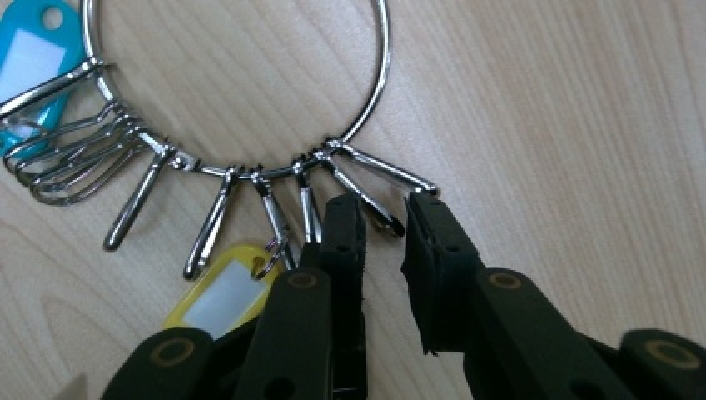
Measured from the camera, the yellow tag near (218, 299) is 5 inches away.
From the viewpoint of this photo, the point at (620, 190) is 5 inches away.
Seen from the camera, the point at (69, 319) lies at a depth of 5 inches.
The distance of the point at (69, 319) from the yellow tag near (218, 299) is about 2 inches.
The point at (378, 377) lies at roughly 5 inches from the camera.
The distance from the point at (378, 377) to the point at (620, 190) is 4 inches.
